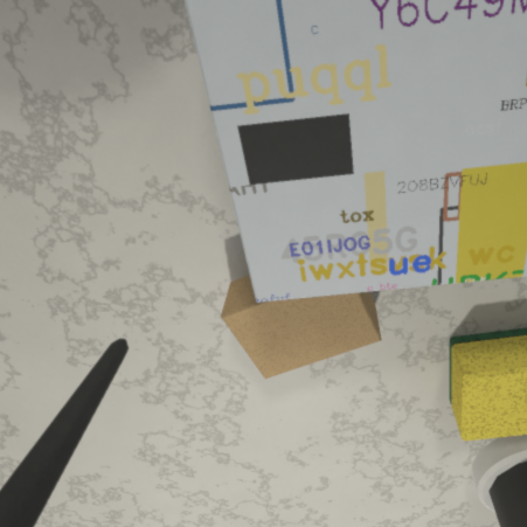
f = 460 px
**how much further does the gripper need to advance to be level with the box at (298, 326)**
11.3 cm

**gap between jaw tips and the sponge at (514, 386)?**
20.4 cm

**What's the straight-line gap from fingertip to the box at (456, 137)?**
8.6 cm

**Hey, is the spot at (48, 335) within 10 cm of your fingertips right now?**
No

**How far are the tips of the gripper jaws from the spot at (506, 302)?**
20.7 cm

